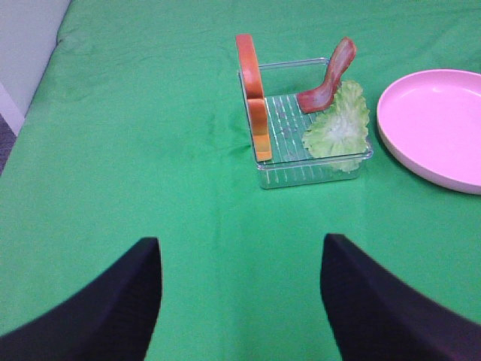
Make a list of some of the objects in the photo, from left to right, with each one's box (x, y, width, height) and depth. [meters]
- green lettuce leaf: [302, 80, 67, 91], 0.481 m
- pink plate: [377, 69, 104, 125], 0.499 m

